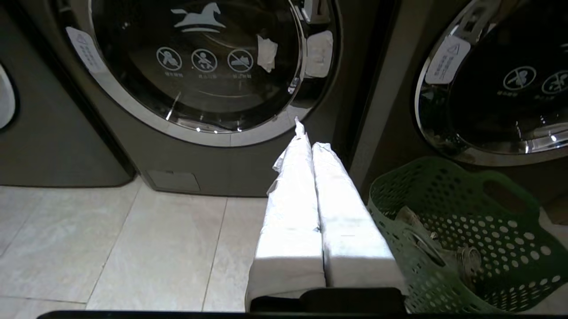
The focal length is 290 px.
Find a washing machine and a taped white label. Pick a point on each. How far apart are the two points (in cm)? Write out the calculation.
Washing machine: pixel (468, 99), depth: about 60.3 cm
Taped white label: pixel (452, 51), depth: about 52.4 cm
Gap across the image: about 10.4 cm
Depth gap = 60.3 - 52.4 = 7.9 cm
Distance = sqrt(gap across the image^2 + depth gap^2) = sqrt(10.4^2 + 7.9^2) = 13.1 cm
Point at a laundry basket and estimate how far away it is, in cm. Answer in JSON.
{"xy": [431, 186], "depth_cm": 82.6}
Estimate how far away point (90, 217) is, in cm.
96.8
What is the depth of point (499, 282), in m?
0.750
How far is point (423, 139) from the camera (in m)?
0.708
